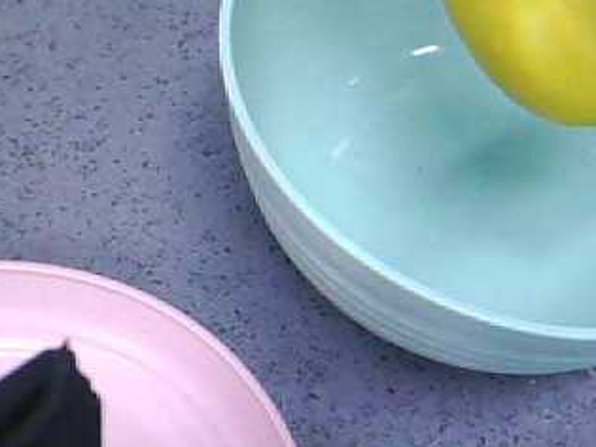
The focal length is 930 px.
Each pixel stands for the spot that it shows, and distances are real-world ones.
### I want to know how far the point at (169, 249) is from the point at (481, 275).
approx. 4.6in

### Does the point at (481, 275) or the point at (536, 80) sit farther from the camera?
the point at (481, 275)

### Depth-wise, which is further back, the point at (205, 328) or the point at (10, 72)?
the point at (10, 72)

